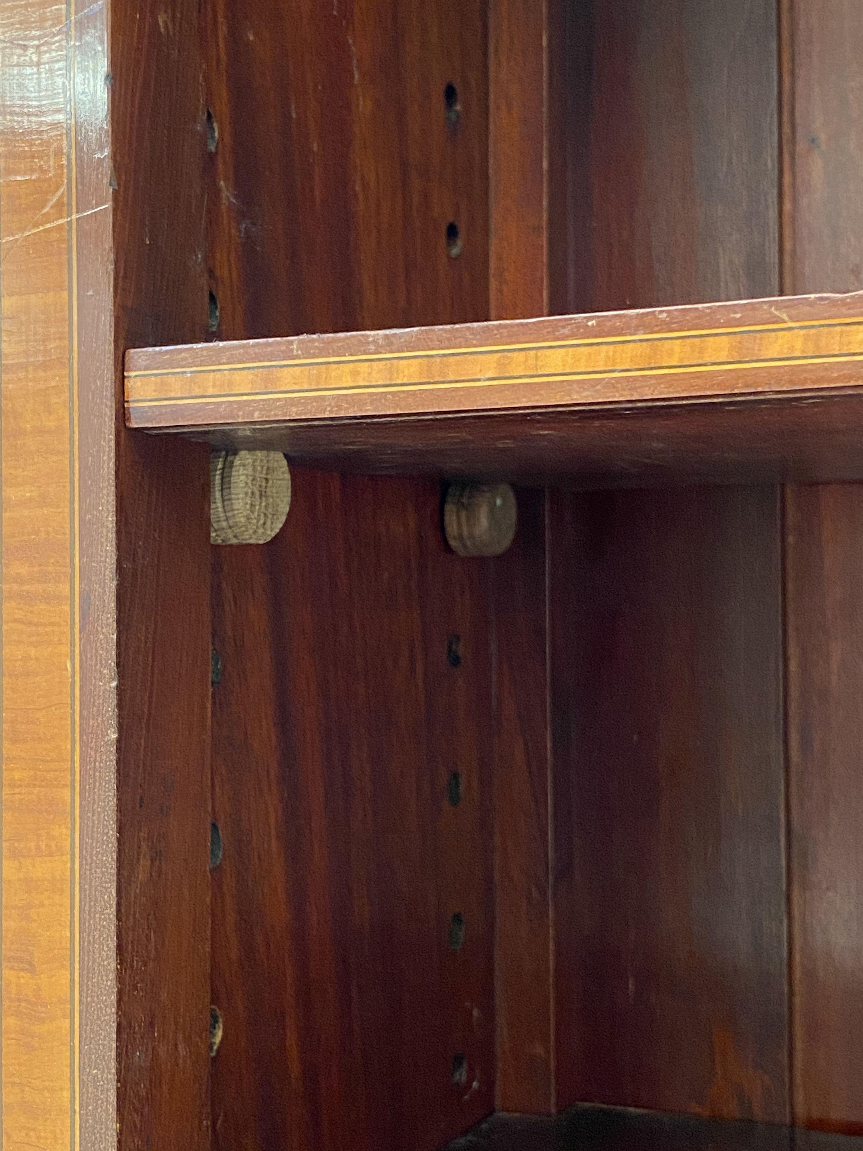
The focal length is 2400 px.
Question: Range to the wooden shelf peg located at 247,496?
Answer: 51.0cm

Question: The spot at 86,732 — depth?
Answer: 48.7cm

Question: How far does the camera sit from the spot at 235,717?
Answer: 52.1cm

Question: Please report the distance between the lens and the spot at 586,919.
Answer: 63.0cm

Question: How far away does the spot at 623,749 sit from the point where this was shot?
Answer: 62.6cm

Question: how far away is the wooden shelf peg located at 247,496 from the spot at 586,919
Answer: 18.0cm

